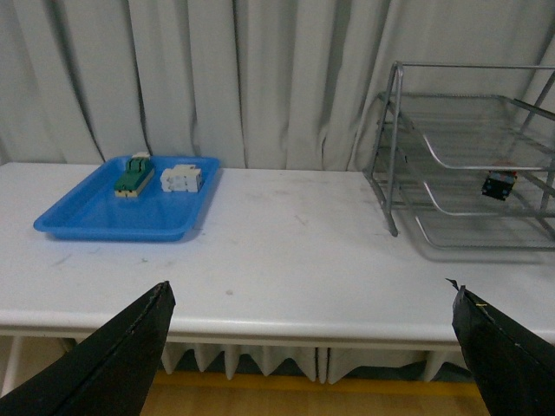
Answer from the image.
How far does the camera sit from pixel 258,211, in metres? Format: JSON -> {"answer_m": 0.654}
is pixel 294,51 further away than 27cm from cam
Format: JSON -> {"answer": true}
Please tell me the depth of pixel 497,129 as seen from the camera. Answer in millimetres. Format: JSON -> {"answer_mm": 668}
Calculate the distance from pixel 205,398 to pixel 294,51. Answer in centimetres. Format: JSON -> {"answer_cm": 106.5}
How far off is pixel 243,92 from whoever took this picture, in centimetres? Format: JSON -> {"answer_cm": 69.6}
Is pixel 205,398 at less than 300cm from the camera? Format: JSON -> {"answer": true}
